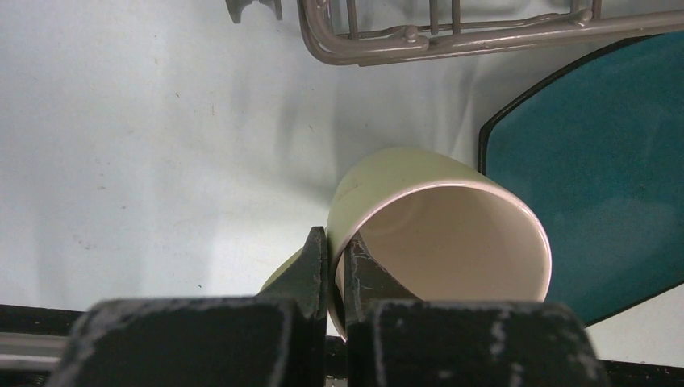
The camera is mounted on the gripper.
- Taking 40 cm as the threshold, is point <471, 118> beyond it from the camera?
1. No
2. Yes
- 1.
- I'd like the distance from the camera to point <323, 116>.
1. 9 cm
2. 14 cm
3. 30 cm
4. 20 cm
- 4.
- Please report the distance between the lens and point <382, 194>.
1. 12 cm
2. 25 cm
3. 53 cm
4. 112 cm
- 1.
